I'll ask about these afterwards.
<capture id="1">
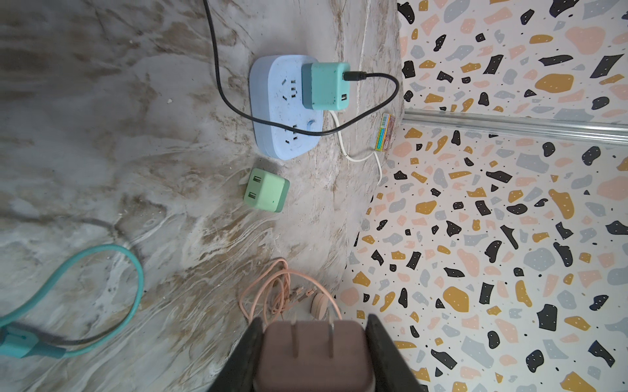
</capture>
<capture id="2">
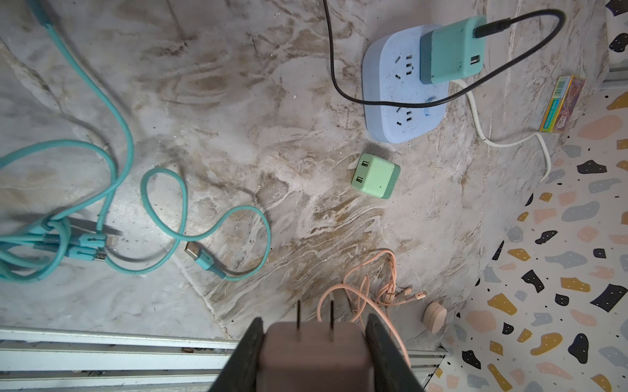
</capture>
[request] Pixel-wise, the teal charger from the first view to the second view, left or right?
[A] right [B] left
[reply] A
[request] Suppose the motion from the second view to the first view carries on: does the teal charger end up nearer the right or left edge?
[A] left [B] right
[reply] A
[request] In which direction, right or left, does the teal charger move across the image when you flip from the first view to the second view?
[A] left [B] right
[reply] B
